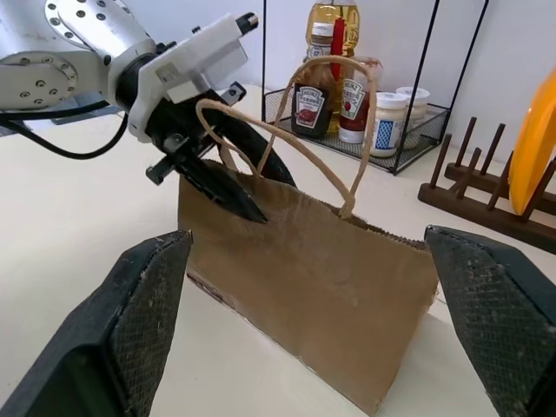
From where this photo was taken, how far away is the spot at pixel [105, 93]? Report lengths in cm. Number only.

25.3

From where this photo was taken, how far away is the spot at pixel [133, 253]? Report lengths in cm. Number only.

7.8

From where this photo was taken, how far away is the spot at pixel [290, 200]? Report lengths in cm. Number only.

21.4

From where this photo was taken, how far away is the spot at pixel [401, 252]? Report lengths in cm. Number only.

17.7

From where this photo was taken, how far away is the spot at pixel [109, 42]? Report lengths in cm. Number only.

23.0

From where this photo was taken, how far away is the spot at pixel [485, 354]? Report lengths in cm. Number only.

7.4

